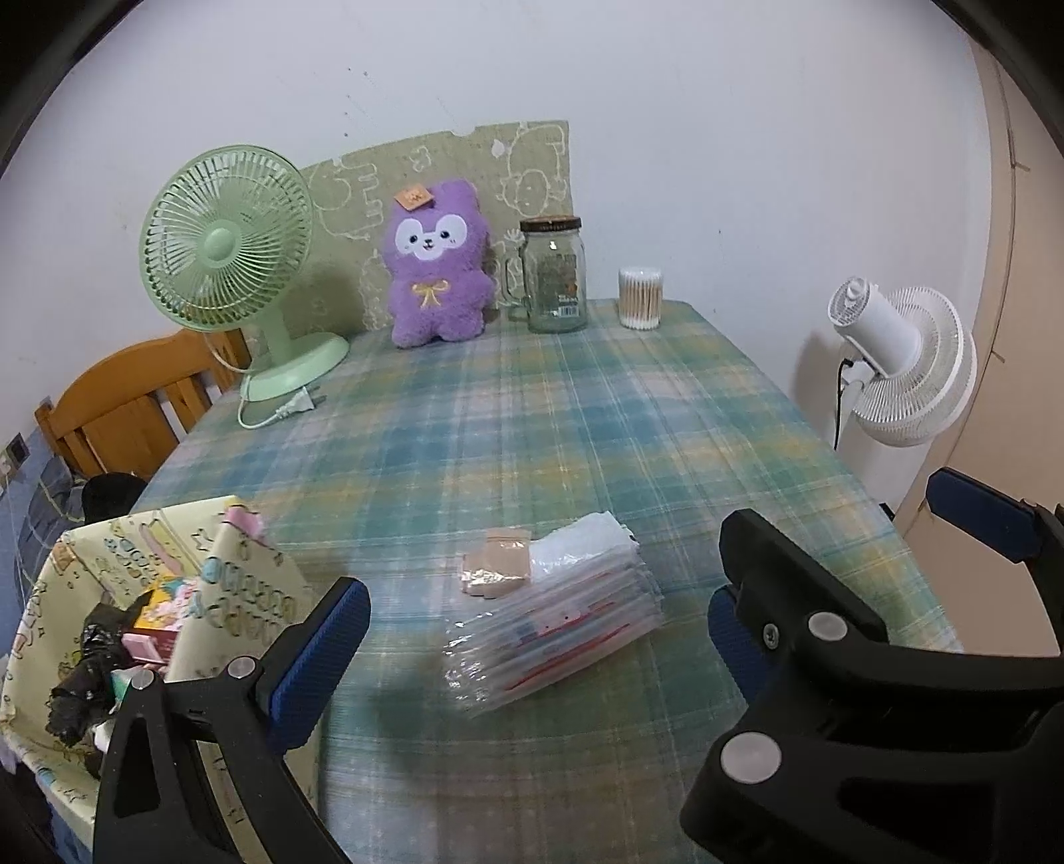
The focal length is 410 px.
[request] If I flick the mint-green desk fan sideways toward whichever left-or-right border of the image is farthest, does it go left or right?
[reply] right
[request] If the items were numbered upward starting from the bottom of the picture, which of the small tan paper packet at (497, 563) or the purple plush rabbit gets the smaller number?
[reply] the small tan paper packet
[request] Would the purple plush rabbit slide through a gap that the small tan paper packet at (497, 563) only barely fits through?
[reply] no
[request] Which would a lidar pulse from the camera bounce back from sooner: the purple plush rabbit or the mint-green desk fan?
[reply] the mint-green desk fan
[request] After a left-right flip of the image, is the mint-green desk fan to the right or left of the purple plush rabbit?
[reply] right
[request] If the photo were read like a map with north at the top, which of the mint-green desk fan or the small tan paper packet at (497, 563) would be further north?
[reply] the mint-green desk fan
